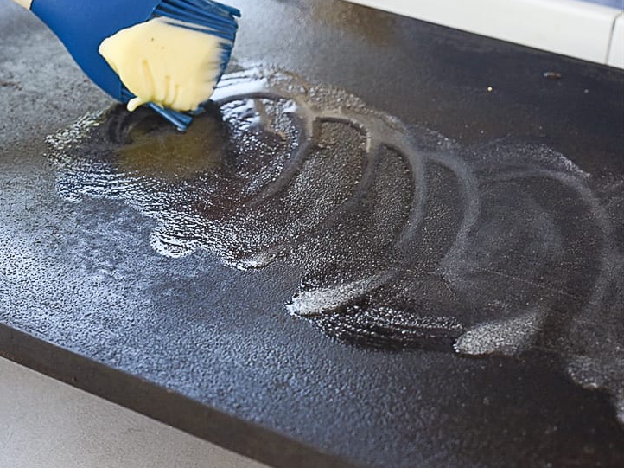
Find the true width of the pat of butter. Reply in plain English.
Probably around 26 mm.
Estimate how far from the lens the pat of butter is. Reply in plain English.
Approximately 556 mm.
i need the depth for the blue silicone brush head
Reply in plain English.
559 mm or so.
